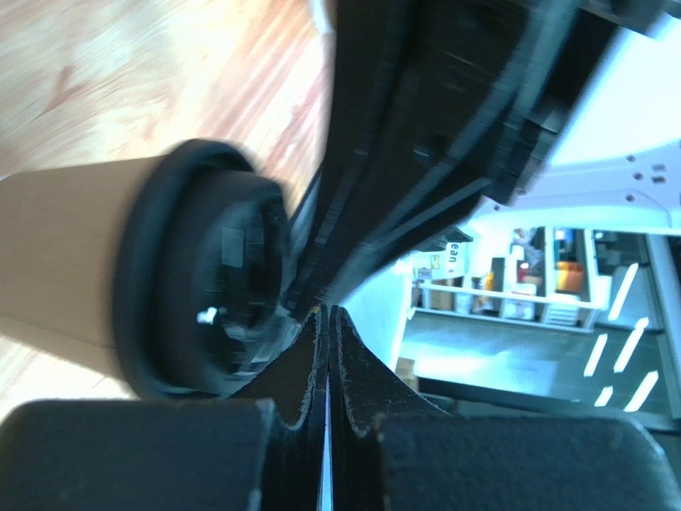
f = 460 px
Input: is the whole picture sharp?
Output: no, the tan and black object up close is quite blurry, while the gripper tips are clearer.
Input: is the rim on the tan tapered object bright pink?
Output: no, it's black
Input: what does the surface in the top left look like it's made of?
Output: it looks like wood, or something with a wood-grain finish.
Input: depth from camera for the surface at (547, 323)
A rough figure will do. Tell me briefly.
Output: The camera depth at the surface at (547, 323) is 435 centimetres.
